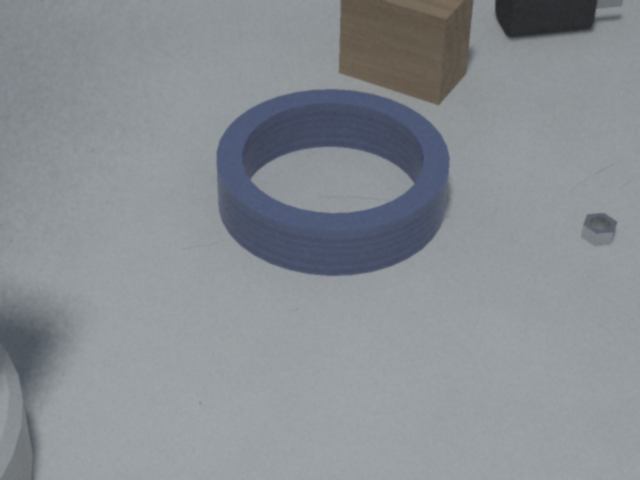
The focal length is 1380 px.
Camera-to-nut at (599, 229) range?
(A) 1.057 meters
(B) 3.517 meters
(C) 0.579 meters
(D) 1.928 meters
C
For the spot at (419, 145) and the spot at (344, 471), whose distance to the camera is larger?
(A) the spot at (419, 145)
(B) the spot at (344, 471)
A
For this image, determine the depth of the spot at (441, 18).
(A) 0.617 meters
(B) 1.191 meters
A
How far into the scene is the spot at (573, 24), counting from the camera?
(A) 1.414 meters
(B) 0.689 meters
(C) 0.336 meters
(D) 2.901 meters
B
Determine the distance from the spot at (573, 24) to the nut at (599, 229).
(A) 0.151 meters
(B) 0.347 meters
(C) 0.229 meters
A
how far away is the spot at (416, 183) from the camera in this shot
(A) 1.138 meters
(B) 0.137 meters
(C) 0.278 meters
(D) 0.562 meters
D
